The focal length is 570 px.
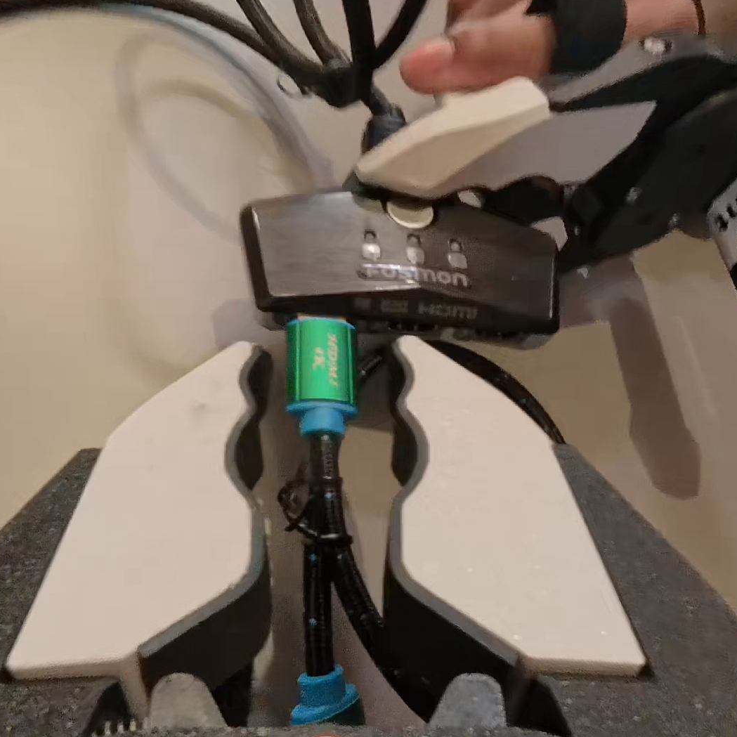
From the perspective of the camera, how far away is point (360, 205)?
0.558 feet

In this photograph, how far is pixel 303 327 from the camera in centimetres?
14.6

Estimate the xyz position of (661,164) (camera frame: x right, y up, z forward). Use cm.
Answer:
(9.8, 6.9, 20.3)

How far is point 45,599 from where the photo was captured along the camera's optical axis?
6.5 cm

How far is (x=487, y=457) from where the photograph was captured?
0.092m

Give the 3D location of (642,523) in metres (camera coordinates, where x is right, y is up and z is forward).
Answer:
(0.038, -0.022, 0.082)

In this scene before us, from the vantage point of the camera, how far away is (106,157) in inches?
8.15

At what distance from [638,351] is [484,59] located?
16.0 centimetres

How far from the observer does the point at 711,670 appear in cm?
6.3

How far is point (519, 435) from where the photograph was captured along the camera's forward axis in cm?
9.7

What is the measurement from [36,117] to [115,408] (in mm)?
120

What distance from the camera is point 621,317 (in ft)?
0.929

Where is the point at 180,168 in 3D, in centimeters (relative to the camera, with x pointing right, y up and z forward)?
(-7.4, 7.8, 21.9)

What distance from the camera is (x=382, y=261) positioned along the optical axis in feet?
0.531
